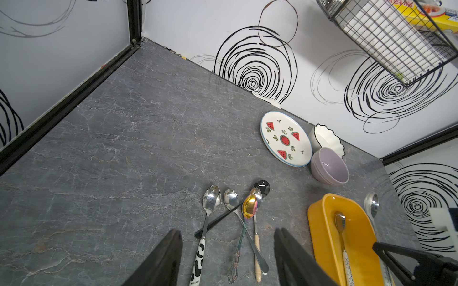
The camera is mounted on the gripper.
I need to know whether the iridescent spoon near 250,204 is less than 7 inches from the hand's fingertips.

No.

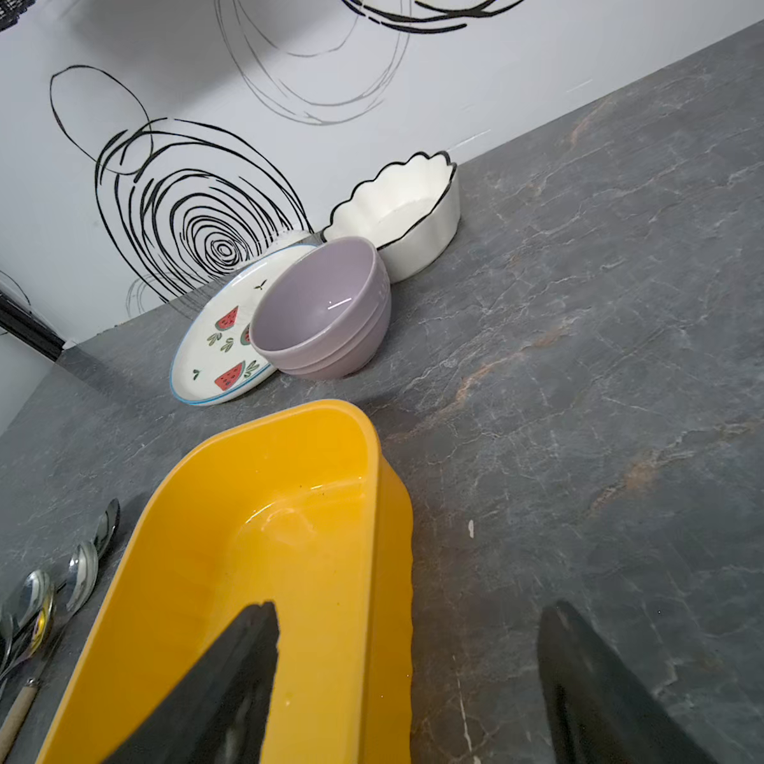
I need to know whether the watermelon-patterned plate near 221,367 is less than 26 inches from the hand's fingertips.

Yes.

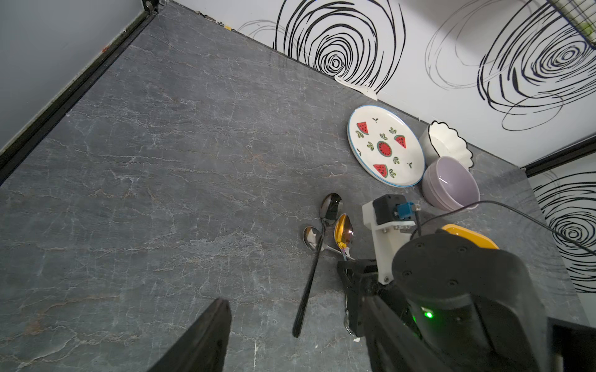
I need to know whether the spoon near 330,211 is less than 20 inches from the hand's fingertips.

Yes.

